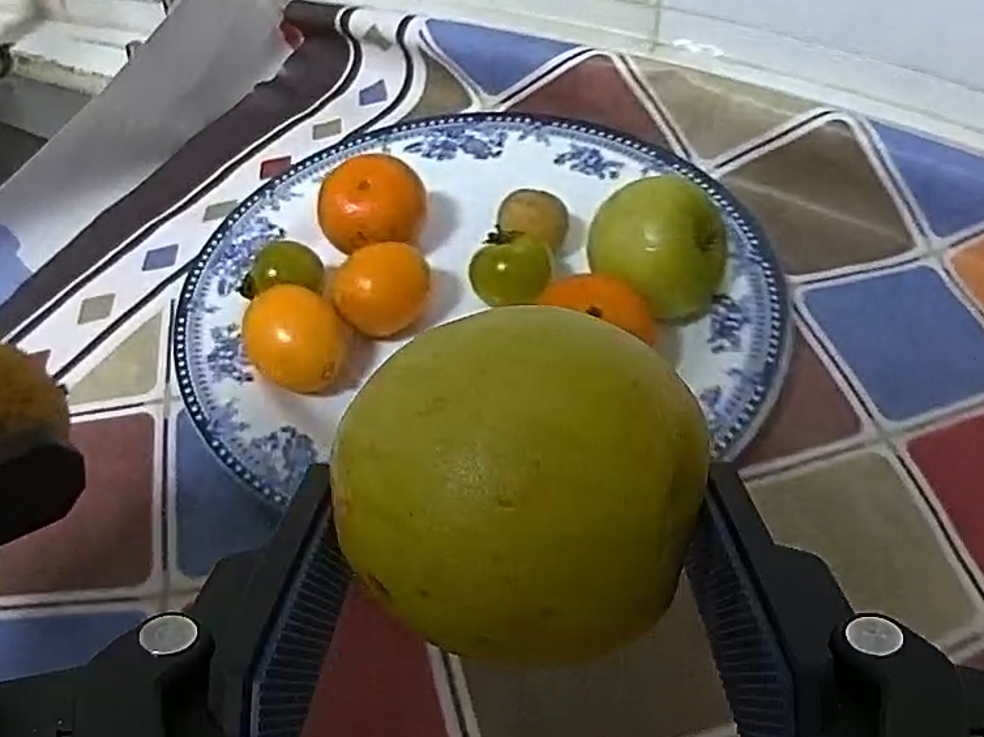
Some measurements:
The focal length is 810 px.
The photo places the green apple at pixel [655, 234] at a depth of 26.0 centimeters.
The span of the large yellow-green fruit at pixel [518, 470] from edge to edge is 4.7 centimeters.
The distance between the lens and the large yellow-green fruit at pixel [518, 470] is 8.8 centimeters.
